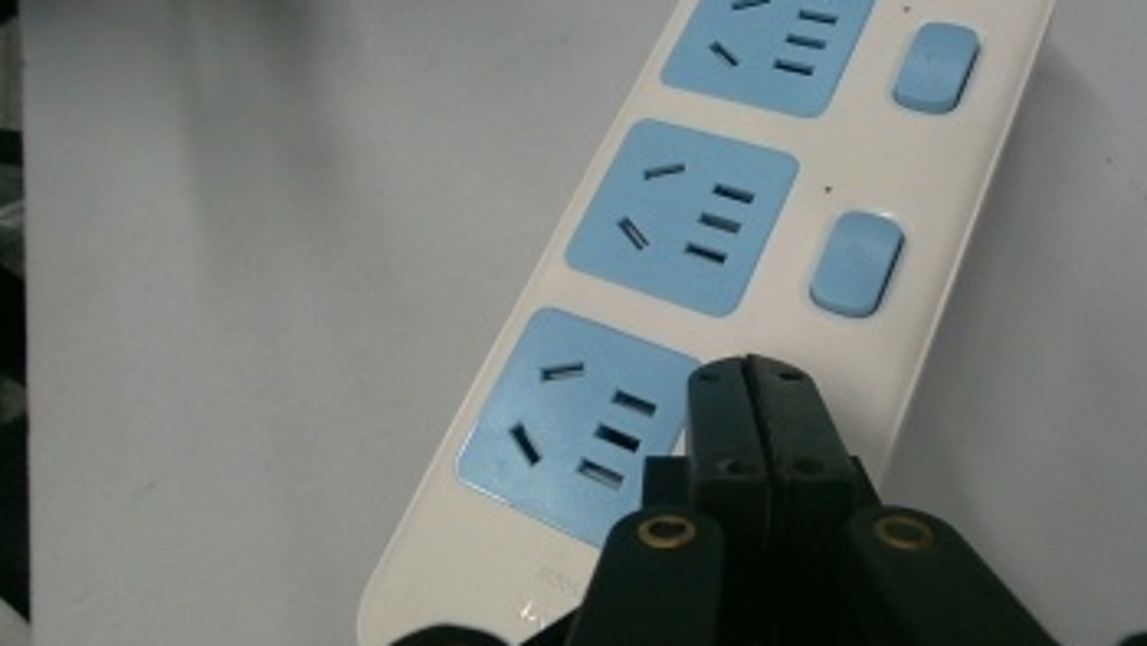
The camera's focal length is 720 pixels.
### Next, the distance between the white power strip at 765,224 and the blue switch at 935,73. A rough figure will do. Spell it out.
four centimetres

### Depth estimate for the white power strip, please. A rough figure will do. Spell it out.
twelve centimetres

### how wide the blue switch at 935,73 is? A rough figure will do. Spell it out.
one centimetre

